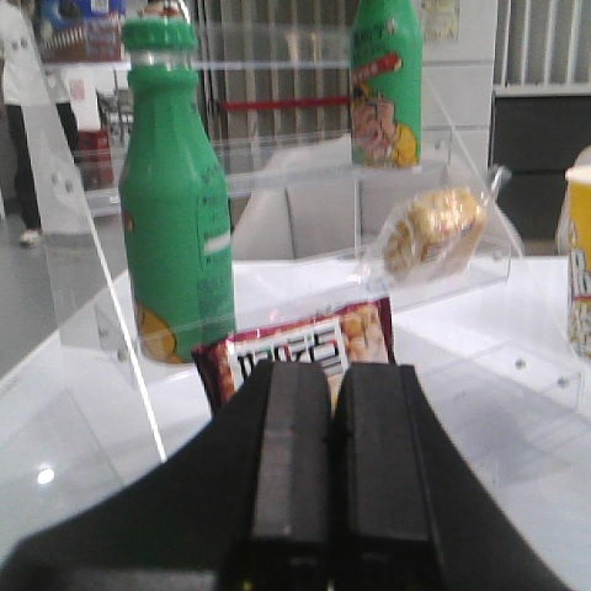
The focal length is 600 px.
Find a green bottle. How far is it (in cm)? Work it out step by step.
Position in the image: (171, 185)
Endpoints: (121, 194), (225, 184)
Apparent size = √((225 − 121)² + (194 − 184)²) = 104 px
Physical size ≈ 6.2 cm
Distance from the camera = focal length × physical size / apparent size = 600 × 6.2 / 104 = 35.8 cm
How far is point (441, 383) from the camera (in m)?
0.568
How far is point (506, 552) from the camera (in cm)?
6.9
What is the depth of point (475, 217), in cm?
49.9
